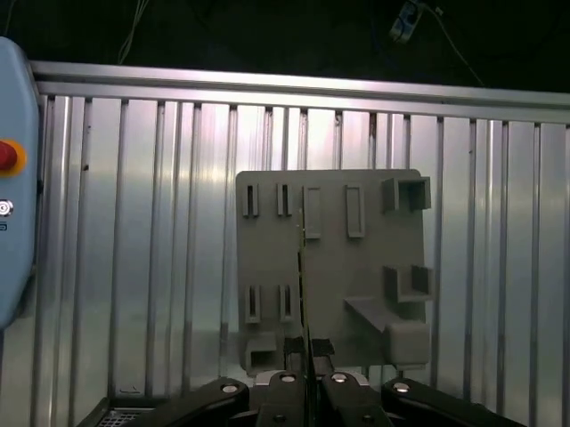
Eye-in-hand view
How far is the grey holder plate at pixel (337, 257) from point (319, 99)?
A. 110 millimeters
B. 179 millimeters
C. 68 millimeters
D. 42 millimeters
B. 179 millimeters
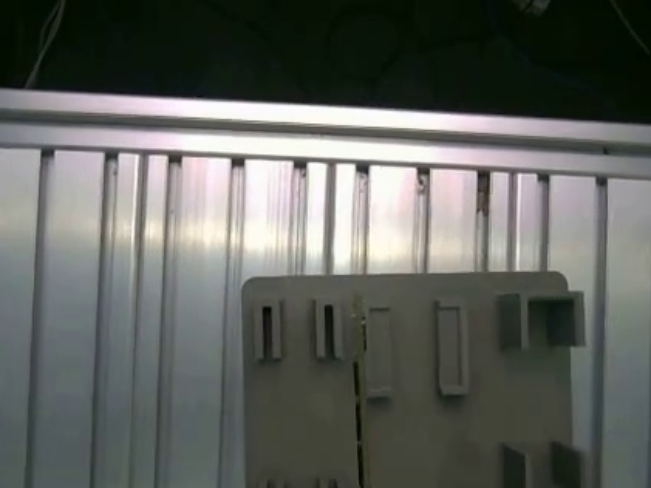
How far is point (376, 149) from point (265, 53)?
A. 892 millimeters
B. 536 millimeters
A. 892 millimeters
